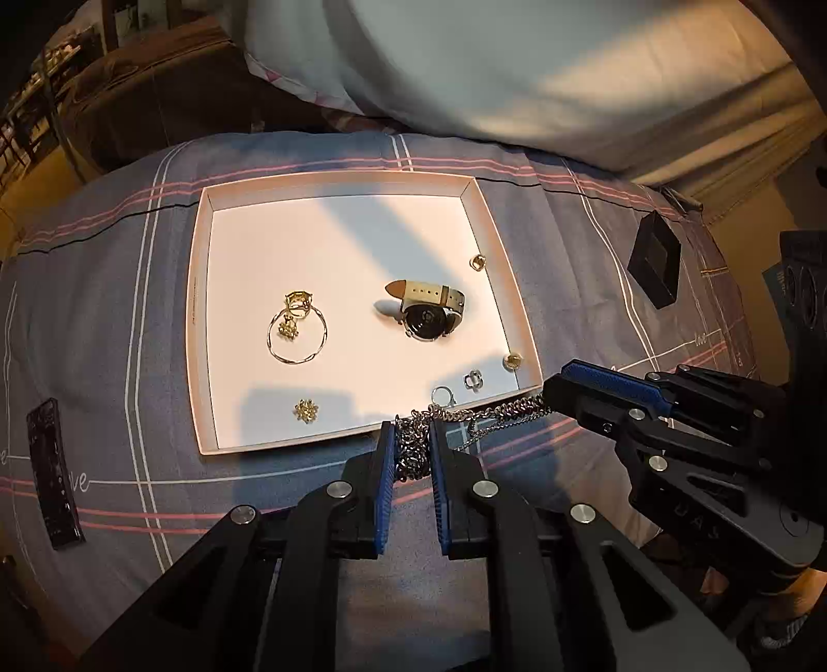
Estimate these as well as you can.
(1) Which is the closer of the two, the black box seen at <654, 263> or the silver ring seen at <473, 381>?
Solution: the silver ring
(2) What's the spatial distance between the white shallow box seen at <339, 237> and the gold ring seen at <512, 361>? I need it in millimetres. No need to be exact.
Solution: 210 millimeters
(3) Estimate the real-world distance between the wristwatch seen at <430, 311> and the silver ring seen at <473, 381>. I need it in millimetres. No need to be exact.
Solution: 76 millimeters
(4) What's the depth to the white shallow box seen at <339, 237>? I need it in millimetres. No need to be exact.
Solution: 291 millimeters
